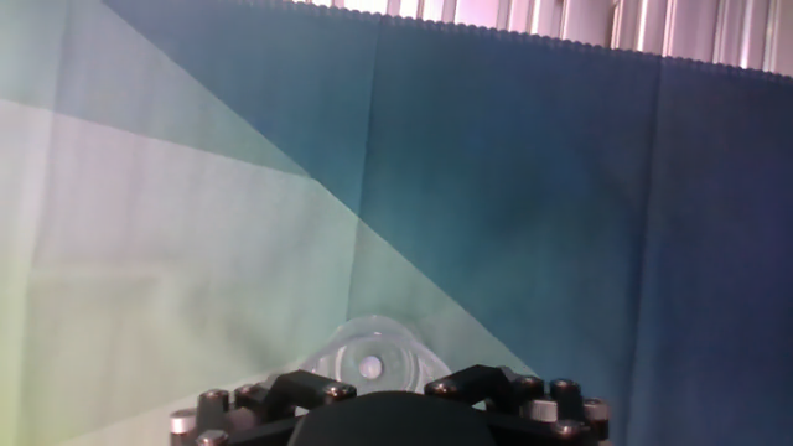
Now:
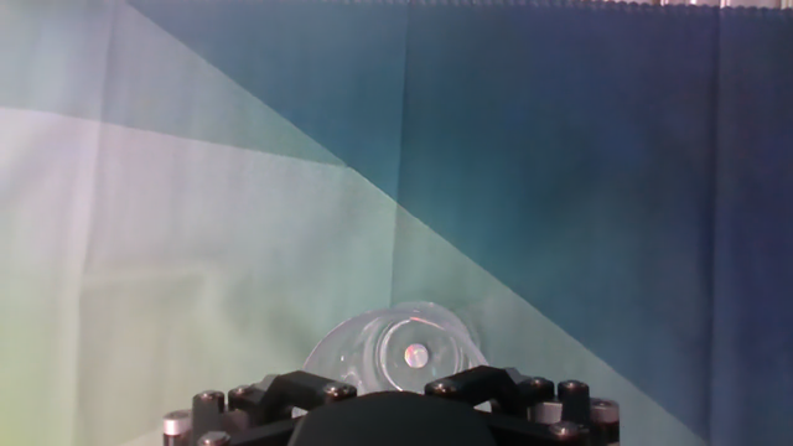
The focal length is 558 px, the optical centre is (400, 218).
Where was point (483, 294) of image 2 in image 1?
[435, 308]
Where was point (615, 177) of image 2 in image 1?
[560, 207]
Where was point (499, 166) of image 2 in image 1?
[457, 189]
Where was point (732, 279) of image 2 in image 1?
[654, 305]
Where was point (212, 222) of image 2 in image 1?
[170, 225]
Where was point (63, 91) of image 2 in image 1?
[13, 77]
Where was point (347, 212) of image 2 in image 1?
[309, 223]
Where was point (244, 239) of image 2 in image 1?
[203, 244]
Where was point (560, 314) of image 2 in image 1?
[503, 329]
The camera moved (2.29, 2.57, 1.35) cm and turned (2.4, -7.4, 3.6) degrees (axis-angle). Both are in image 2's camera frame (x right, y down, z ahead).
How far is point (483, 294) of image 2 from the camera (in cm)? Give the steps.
In image 1: (435, 308)
Lens distortion: small
Without the rotation = (435, 308) rotated by (-2.4, 7.4, -3.6) degrees = (515, 329)
Shift in y = 329 - 294 = 35 px
Pixels from centre = 329 - 218 = 111 px
Depth = (focal length * move down - pixels from centre * move ahead) / shift = (558 * 2.57 - 111 * 1.35) / 35 = (1434.06 - 149.85) / 35 = 1284.21 / 35 = 36.7 cm
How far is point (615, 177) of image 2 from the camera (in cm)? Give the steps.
In image 1: (560, 207)
Lens distortion: small
Without the rotation = (560, 207) rotated by (-2.4, 7.4, -3.6) degrees = (641, 218)
Shift in y = 218 - 177 = 41 px
Pixels from centre = 218 - 218 = 0 px
Depth = (focal length * move down - pixels from centre * move ahead) / shift = (558 * 2.57 - 0 * 1.35) / 41 = (1434.06 - 0) / 41 = 1434.06 / 41 = 35.0 cm
